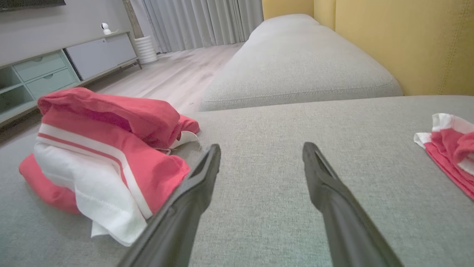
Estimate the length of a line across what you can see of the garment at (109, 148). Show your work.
True size ≈ 12.6 cm
Opposite edges: (90, 218), (124, 97)
Size in pixels = √((124 - 90)² + (218 - 97)²) = 126 px
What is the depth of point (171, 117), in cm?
26.0
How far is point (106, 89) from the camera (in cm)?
212.8
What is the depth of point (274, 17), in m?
2.451
